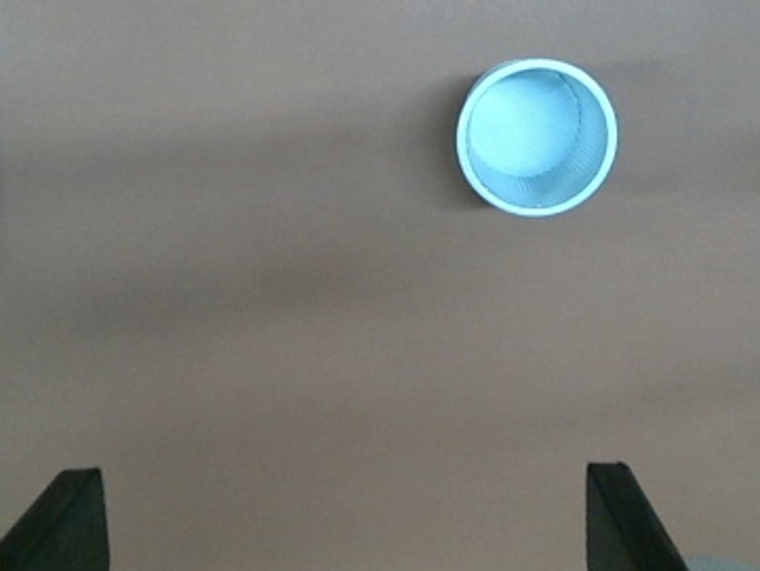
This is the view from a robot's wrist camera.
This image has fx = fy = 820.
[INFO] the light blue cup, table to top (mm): 81
